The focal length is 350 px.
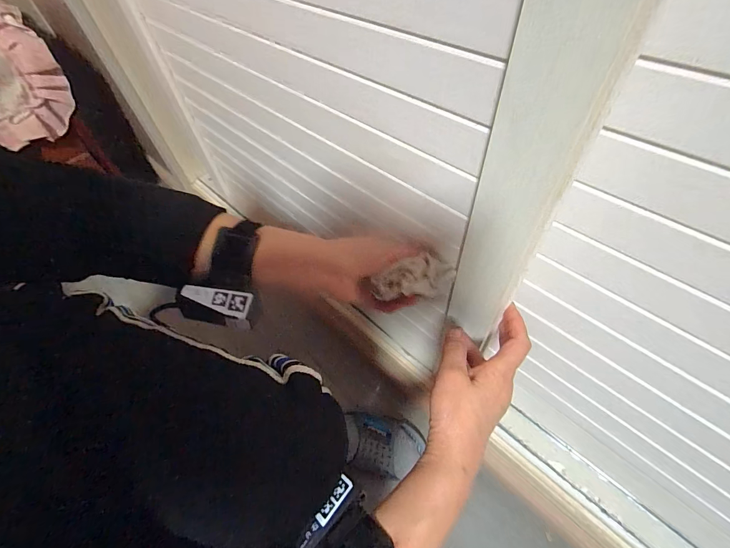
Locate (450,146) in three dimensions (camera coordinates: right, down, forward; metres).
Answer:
(0.066, -0.099, 0.272)

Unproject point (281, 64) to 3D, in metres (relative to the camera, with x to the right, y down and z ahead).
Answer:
(-0.086, -0.215, 0.359)

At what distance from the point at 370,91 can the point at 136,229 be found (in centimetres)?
24.6

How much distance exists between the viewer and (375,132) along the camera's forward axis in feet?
1.057

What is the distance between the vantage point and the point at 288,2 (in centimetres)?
29.8

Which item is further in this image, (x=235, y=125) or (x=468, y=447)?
(x=235, y=125)

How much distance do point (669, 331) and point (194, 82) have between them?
0.693 meters

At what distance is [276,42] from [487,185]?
25.4cm

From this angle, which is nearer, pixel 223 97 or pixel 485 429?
pixel 485 429

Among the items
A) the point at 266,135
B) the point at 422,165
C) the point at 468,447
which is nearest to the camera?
the point at 468,447

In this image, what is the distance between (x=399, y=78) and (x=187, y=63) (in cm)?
44.6

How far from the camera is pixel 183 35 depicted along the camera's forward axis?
48.8 cm

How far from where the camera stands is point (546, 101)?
0.187 metres

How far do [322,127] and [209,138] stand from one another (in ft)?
1.328

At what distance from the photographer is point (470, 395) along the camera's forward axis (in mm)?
290

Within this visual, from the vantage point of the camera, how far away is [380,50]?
0.857ft

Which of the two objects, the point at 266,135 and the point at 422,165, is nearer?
the point at 422,165

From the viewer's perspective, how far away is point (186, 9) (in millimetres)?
427

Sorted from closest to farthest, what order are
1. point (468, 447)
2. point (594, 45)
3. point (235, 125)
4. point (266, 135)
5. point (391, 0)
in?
point (594, 45)
point (391, 0)
point (468, 447)
point (266, 135)
point (235, 125)

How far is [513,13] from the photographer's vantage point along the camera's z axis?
184 mm

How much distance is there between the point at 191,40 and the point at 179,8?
0.040 m

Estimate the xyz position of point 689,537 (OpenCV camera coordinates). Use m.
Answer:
(0.389, 0.316, 0.419)

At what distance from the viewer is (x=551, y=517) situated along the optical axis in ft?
1.639
